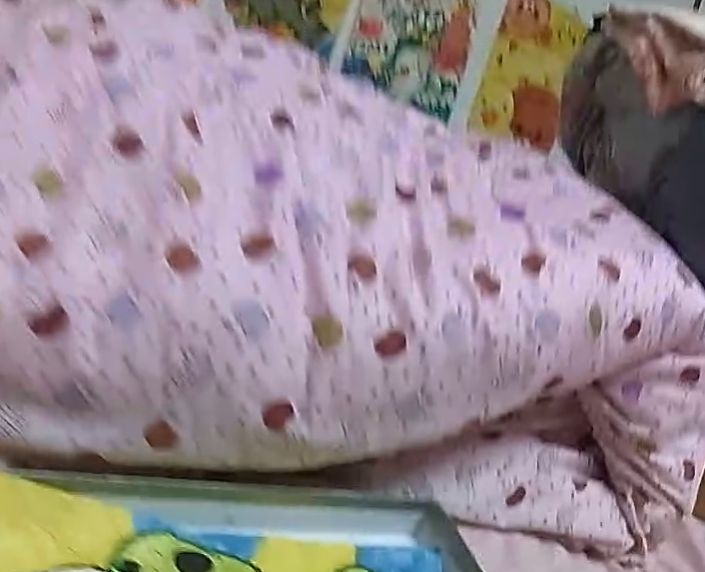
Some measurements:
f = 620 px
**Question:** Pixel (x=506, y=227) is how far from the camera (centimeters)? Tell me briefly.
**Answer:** Roughly 42.6 centimeters from the viewpoint.

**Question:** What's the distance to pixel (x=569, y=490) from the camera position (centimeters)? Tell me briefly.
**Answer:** Roughly 48.9 centimeters from the viewpoint.

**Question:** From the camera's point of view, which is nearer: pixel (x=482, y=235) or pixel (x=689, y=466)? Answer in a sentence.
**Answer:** That would be pixel (x=482, y=235).

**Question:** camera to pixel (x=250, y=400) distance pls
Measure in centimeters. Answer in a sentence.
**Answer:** The camera is 33.2 centimeters from pixel (x=250, y=400).

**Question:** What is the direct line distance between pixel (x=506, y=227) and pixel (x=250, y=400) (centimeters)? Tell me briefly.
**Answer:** ~21.9 centimeters

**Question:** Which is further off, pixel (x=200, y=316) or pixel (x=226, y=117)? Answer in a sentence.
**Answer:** Pixel (x=226, y=117) lies farther out.

